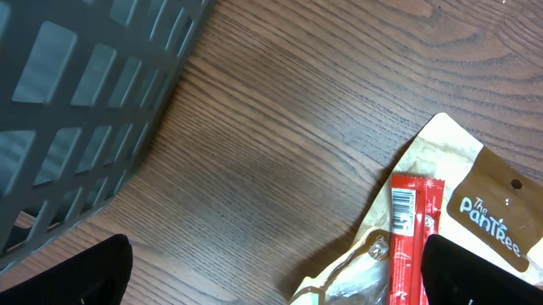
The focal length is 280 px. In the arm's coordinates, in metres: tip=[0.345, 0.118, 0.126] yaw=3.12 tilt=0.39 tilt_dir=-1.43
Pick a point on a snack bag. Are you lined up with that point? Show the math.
Snack bag: pixel (490, 219)
Spot straight below the gripper: (282, 183)
Gap right in the picture: about 0.151 m
Gap up in the picture: about -0.020 m
Picture right, in the arm's axes = (cos(yaw), sin(yaw)) = (cos(3.12), sin(3.12)) = (-1.000, 0.022)
Picture up, in the arm's axes = (-sin(yaw), cos(yaw)) = (-0.022, -1.000)
Move = gap right * picture right + gap up * picture up = 0.151 * (-1.000, 0.022) + (-0.020) * (-0.022, -1.000) = (-0.151, 0.023) m
New position = tip + move = (0.345, 0.118) + (-0.151, 0.023) = (0.194, 0.141) m
Length of the move = sqrt((-0.151)^2 + 0.023^2) = 0.153 m
Lined up (within 0.02 m)? 0.153 >= 0.02, so no
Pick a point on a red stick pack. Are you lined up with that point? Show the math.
Red stick pack: pixel (417, 191)
Spot straight below the gripper: (282, 183)
Gap right in the picture: about 0.096 m
Gap up in the picture: about 0.001 m
Picture right, in the arm's axes = (cos(yaw), sin(yaw)) = (cos(3.12), sin(3.12)) = (-1.000, 0.022)
Picture up, in the arm's axes = (-sin(yaw), cos(yaw)) = (-0.022, -1.000)
Move = gap right * picture right + gap up * picture up = 0.096 * (-1.000, 0.022) + 0.001 * (-0.022, -1.000) = (-0.096, 0.001) m
New position = tip + move = (0.345, 0.118) + (-0.096, 0.001) = (0.249, 0.119) m
Length of the move = sqrt((-0.096)^2 + 0.001^2) = 0.096 m
Lined up (within 0.02 m)? 0.096 >= 0.02, so no
